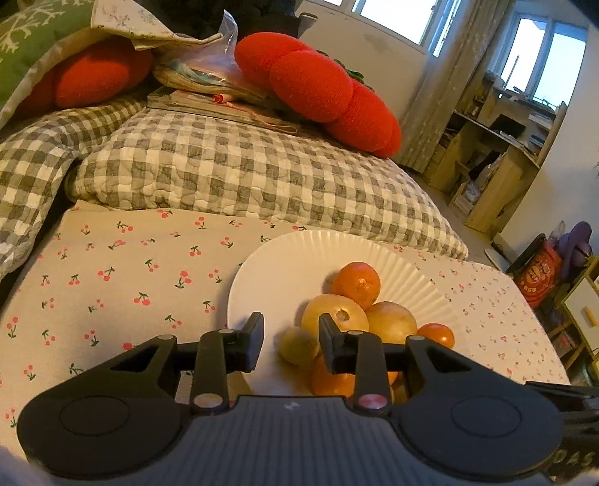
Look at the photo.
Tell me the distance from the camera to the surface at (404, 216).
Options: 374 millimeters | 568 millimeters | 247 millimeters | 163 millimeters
374 millimeters
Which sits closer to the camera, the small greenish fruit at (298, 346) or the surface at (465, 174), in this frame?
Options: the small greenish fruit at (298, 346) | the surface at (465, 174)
the small greenish fruit at (298, 346)
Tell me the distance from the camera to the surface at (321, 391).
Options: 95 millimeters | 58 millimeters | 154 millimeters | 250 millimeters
154 millimeters
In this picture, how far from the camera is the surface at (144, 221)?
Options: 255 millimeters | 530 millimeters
255 millimeters
